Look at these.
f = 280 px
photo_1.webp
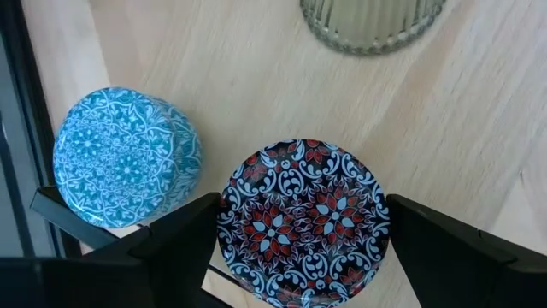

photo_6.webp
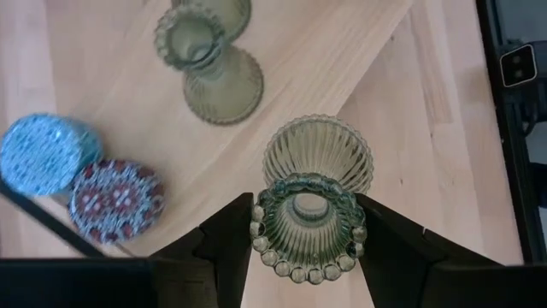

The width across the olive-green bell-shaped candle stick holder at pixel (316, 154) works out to 0.031 m.
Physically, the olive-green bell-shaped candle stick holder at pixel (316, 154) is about 0.059 m in length.
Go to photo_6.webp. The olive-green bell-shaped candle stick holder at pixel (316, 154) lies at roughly 0.103 m from the camera.
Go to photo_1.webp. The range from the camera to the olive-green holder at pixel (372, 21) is 0.132 m.
